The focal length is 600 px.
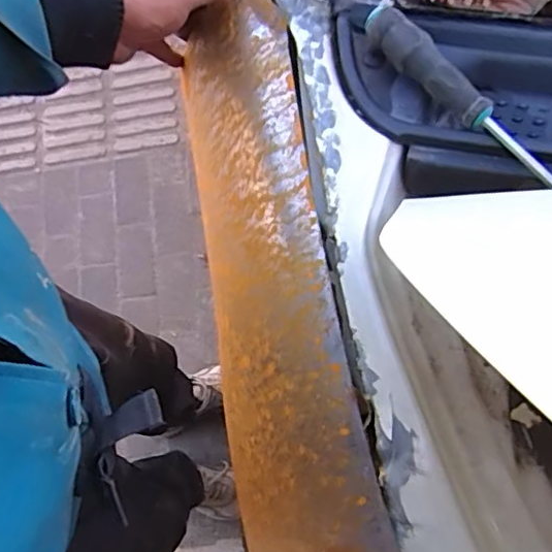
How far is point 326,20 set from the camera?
512 millimetres

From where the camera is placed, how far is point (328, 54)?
0.51 metres

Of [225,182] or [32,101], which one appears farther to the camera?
[32,101]

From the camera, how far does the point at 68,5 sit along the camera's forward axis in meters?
0.48

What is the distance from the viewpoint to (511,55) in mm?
475

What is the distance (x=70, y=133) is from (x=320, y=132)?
136.3cm

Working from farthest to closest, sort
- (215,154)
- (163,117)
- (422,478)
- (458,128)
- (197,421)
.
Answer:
(163,117)
(197,421)
(215,154)
(458,128)
(422,478)

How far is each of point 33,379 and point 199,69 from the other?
0.45m

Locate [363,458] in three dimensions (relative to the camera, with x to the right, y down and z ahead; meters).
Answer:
(0.062, 0.129, 0.414)

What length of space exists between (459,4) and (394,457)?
1.116 feet

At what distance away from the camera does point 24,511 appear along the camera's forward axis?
0.24 metres

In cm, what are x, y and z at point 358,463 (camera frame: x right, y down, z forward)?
(5.9, 13.4, 41.6)

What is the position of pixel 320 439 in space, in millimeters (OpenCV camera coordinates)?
(33, 122, 439)

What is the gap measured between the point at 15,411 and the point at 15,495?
0.03m

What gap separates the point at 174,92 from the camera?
5.607ft

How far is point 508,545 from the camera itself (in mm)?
424

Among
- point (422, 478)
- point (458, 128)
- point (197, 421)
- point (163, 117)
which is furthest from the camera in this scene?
point (163, 117)

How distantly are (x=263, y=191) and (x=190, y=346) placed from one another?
994 millimetres

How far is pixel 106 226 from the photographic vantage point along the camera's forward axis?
1587 millimetres

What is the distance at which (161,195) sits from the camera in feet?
5.23

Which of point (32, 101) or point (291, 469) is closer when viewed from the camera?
point (291, 469)

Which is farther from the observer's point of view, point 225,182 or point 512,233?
point 225,182

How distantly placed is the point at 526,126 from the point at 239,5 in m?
0.27
